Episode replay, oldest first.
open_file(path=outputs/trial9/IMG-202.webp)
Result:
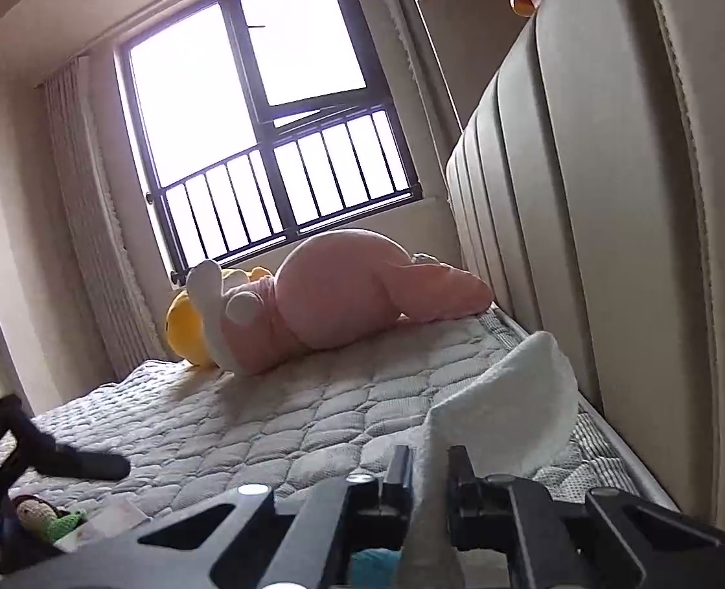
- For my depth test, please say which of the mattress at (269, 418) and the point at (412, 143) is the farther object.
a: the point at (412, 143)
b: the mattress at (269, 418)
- a
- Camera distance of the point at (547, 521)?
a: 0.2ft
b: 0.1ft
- a
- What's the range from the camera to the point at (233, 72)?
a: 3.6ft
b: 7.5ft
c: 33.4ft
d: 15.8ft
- b
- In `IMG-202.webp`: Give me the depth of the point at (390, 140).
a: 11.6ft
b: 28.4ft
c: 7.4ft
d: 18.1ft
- c
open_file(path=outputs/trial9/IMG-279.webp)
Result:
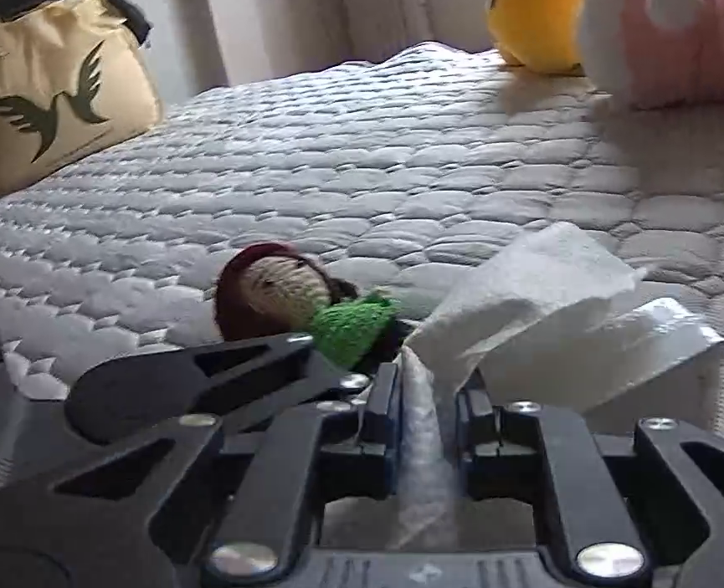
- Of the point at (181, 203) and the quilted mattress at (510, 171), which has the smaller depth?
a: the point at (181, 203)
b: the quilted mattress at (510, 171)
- b
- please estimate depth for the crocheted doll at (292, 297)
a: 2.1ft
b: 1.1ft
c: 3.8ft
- b
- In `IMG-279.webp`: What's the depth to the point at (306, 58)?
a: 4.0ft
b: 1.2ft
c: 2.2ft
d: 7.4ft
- d
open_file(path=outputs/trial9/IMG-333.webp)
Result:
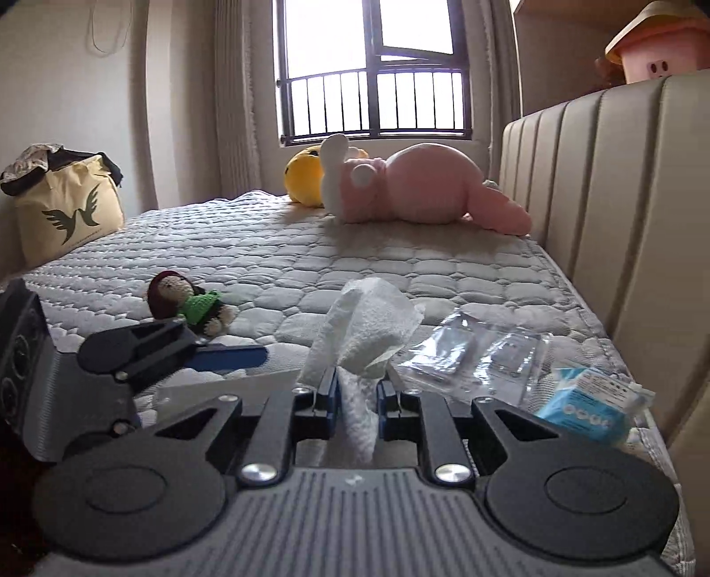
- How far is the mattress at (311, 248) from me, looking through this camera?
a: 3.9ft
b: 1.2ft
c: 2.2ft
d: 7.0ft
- c
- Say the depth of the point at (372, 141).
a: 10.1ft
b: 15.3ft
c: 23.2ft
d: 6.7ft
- d
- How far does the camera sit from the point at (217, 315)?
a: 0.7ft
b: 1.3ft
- b
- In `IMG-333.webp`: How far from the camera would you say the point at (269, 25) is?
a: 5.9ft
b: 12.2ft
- a
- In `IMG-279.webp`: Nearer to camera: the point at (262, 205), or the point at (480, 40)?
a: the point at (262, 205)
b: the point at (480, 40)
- a
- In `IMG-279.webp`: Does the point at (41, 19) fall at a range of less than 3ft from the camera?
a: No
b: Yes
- a
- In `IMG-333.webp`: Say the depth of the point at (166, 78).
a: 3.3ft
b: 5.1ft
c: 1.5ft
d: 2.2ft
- b
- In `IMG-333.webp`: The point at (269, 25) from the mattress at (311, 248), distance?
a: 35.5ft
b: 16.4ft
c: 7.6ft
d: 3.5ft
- c
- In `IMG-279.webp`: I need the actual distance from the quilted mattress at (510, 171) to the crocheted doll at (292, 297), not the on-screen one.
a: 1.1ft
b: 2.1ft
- a
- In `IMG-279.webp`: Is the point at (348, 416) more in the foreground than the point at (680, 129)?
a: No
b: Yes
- b
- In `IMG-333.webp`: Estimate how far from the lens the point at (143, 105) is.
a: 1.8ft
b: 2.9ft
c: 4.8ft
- c
